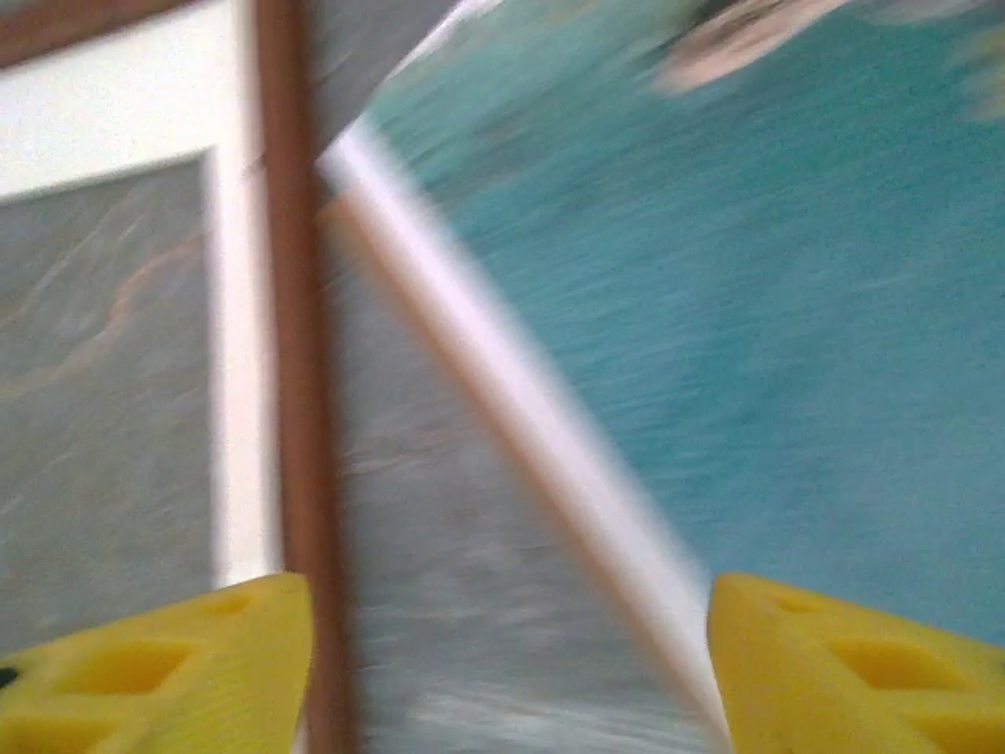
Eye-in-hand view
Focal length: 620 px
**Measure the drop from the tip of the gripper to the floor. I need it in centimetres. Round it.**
9 cm

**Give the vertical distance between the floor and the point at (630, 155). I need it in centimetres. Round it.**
0 cm

